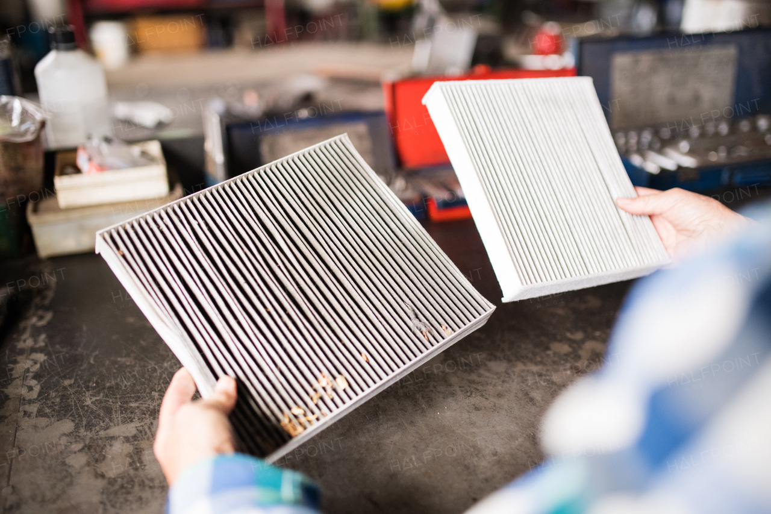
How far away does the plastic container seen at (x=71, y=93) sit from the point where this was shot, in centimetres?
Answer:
112.4 centimetres
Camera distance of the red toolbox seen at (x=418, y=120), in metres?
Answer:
1.220 metres
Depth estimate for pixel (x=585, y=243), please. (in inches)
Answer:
31.4 inches
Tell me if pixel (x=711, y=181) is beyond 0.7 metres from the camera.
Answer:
yes
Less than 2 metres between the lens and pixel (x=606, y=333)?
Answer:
yes
